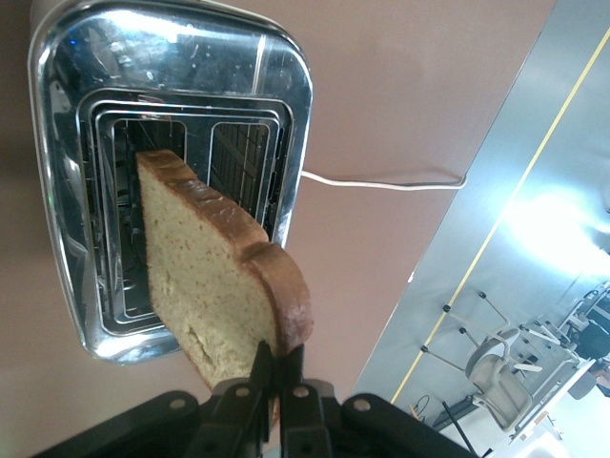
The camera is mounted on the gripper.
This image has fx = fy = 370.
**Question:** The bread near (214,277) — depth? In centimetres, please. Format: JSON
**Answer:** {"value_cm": 17.1}

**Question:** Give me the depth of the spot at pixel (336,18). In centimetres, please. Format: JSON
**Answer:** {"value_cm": 41.1}

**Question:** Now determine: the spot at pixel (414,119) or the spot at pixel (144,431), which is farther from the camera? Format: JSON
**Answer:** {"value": "spot at pixel (414,119)"}

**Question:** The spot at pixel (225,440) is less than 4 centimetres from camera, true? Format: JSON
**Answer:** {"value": false}

